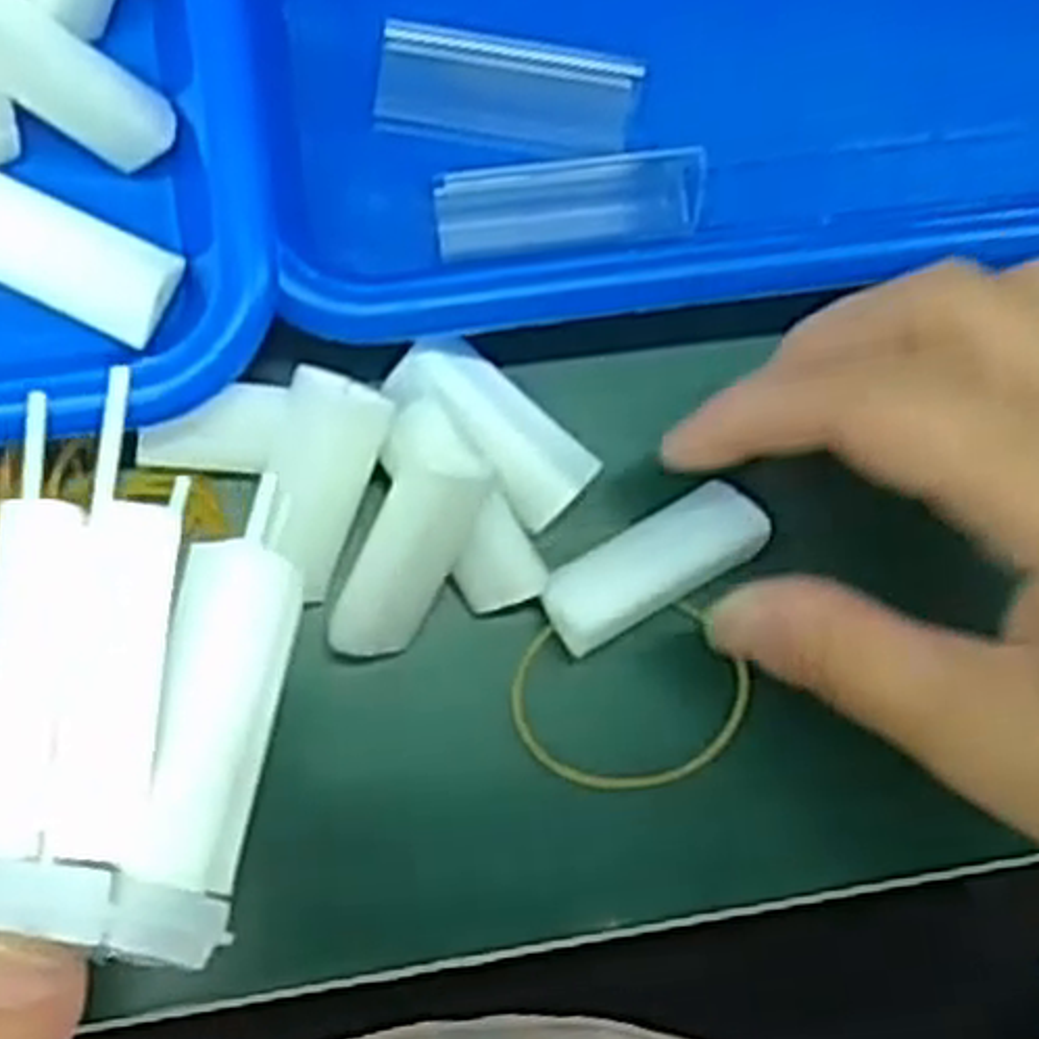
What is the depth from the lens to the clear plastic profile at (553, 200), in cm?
31.3
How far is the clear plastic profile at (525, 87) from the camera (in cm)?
31.5
